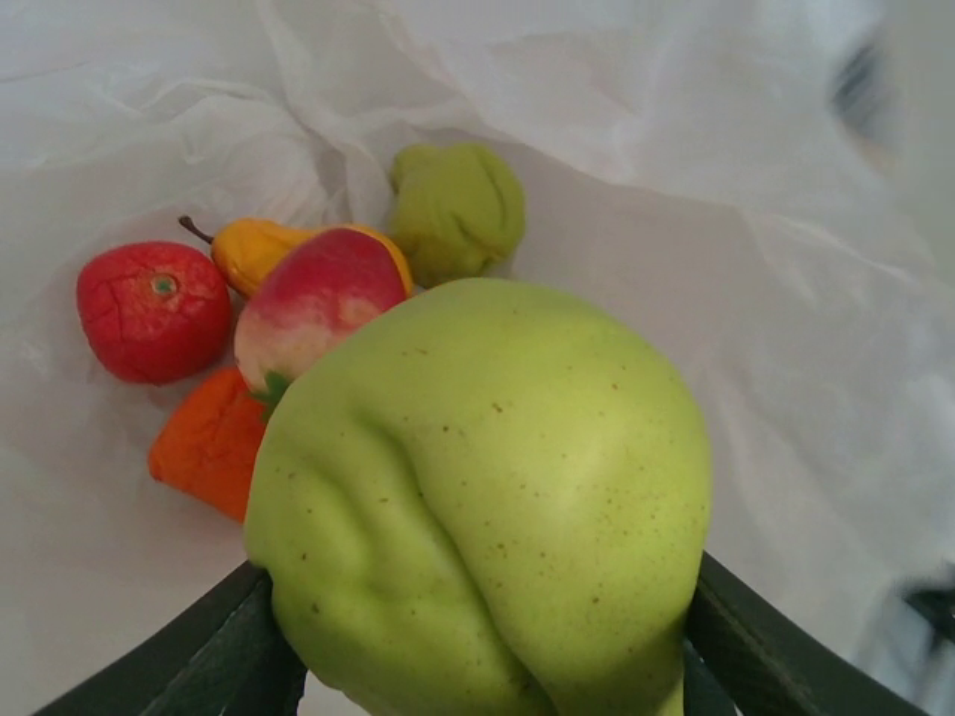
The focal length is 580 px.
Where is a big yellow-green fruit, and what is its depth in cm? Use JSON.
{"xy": [493, 507], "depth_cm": 7.0}
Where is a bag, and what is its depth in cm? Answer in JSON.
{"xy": [716, 225], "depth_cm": 39.9}
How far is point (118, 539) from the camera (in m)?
0.23
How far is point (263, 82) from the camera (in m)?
0.32
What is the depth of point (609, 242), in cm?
36.9
